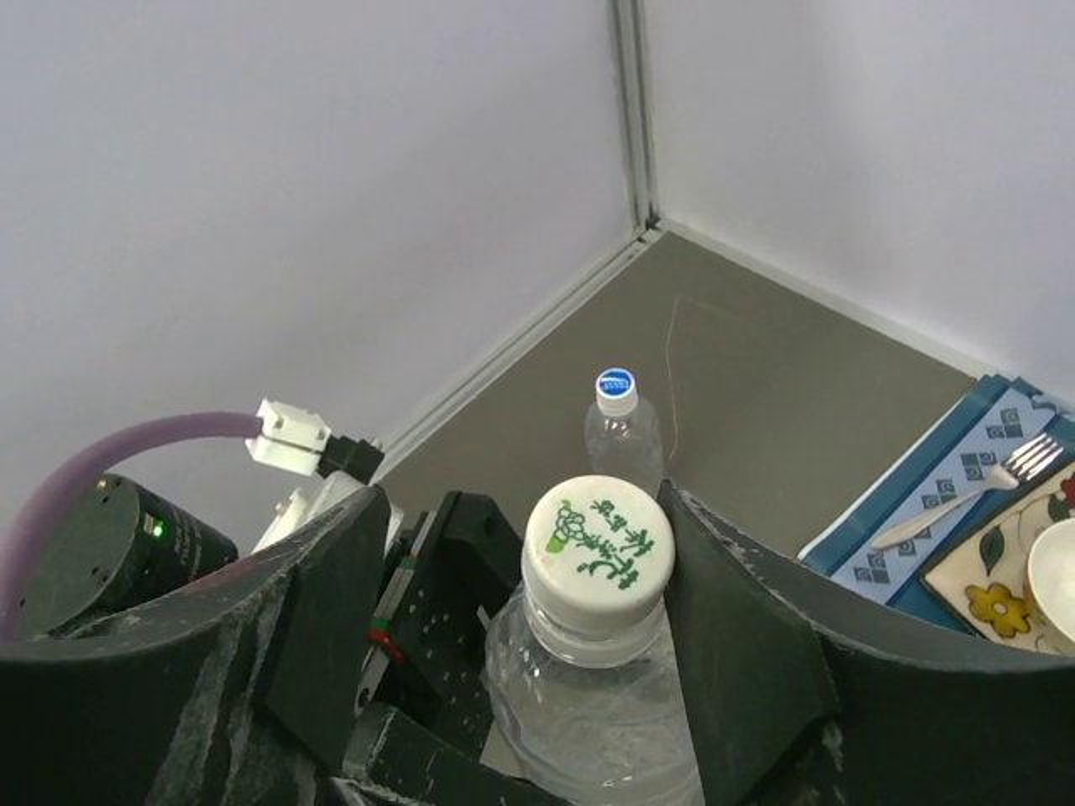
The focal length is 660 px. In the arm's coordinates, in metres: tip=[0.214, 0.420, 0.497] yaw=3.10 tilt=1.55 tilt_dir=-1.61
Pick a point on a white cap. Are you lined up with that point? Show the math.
White cap: at (598, 549)
Spot straight below the gripper: (642, 802)
Offset right in the image ≈ 0.018 m, ignoring height (the point only appears left of the landing spot because of the viewpoint)
Offset up in the image ≈ -0.019 m, ignoring height (the point only appears above the landing spot because of the viewpoint)
Image right, in the arm's axes = (cos(yaw), sin(yaw)) = (cos(3.10), sin(3.10)) = (-0.999, 0.042)
Image up, in the arm's axes = (-sin(yaw), cos(yaw)) = (-0.042, -0.999)
Move = offset right × image right + offset up × image up = 0.018 × (-0.999, 0.042) + (-0.019) × (-0.042, -0.999) = (-0.017, 0.020) m
Goal = tip + move = (0.214, 0.420) + (-0.017, 0.020) = (0.197, 0.440) m
Distance to move = √((-0.017)² + 0.020²) = 0.026 m
Lined up (within 0.02 m)? 0.026 ≥ 0.02, so no
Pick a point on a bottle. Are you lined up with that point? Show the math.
Bottle: at (625, 449)
Spot straight below the gripper: (642, 802)
Offset right in the image ≈ 0.018 m, ignoring height (the point only appears left of the landing spot because of the viewpoint)
Offset up in the image ≈ 0.231 m
Image right, in the arm's axes = (cos(yaw), sin(yaw)) = (cos(3.10), sin(3.10)) = (-0.999, 0.042)
Image up, in the arm's axes = (-sin(yaw), cos(yaw)) = (-0.042, -0.999)
Move = offset right × image right + offset up × image up = 0.018 × (-0.999, 0.042) + 0.231 × (-0.042, -0.999) = (-0.028, -0.230) m
Goal = tip + move = (0.214, 0.420) + (-0.028, -0.230) = (0.186, 0.190) m
Distance to move = √((-0.028)² + (-0.230)²) = 0.232 m
Lined up (within 0.02 m)? 0.232 ≥ 0.02, so no
